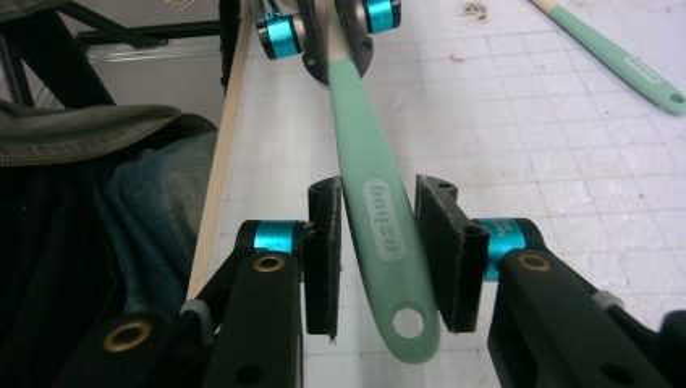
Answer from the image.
- Can you tell me which is farther away, the mint-handled utensil at 644,80 or the green handle at 389,251?
- the mint-handled utensil
